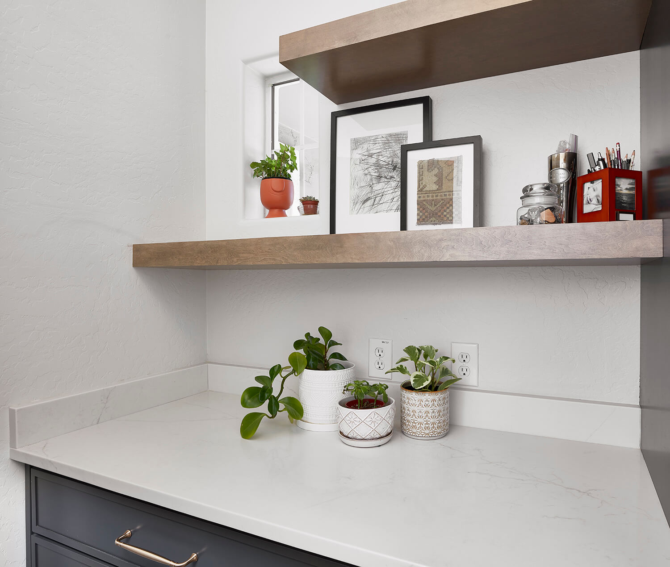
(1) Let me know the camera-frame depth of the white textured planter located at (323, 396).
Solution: approximately 1.60 m
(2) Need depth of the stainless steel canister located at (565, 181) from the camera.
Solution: approximately 1.44 m
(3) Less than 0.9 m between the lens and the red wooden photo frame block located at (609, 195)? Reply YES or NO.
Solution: NO
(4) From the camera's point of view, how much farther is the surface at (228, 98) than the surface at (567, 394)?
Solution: approximately 0.51 m
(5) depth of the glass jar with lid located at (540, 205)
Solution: approximately 1.37 m
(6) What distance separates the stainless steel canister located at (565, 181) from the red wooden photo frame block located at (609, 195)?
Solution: approximately 0.14 m
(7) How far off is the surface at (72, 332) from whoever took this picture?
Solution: approximately 1.60 m
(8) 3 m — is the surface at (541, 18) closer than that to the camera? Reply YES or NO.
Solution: YES
